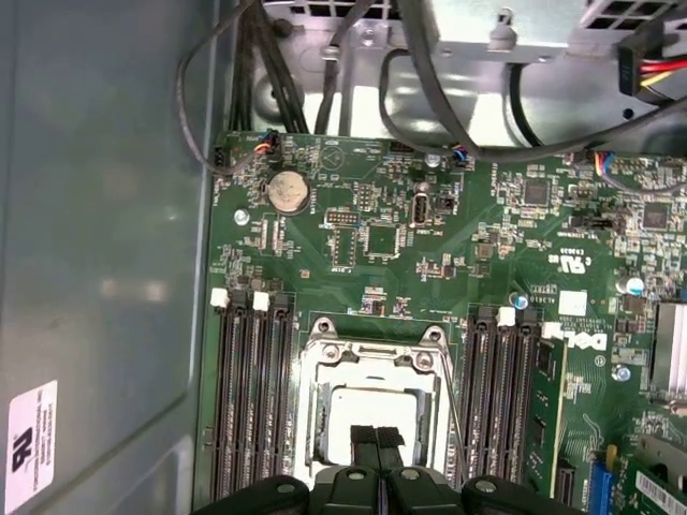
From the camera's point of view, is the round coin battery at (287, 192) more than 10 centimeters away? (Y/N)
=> Y
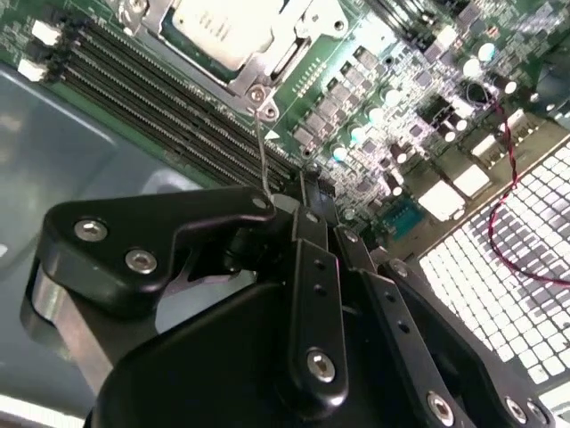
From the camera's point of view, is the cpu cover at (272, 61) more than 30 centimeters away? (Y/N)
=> N
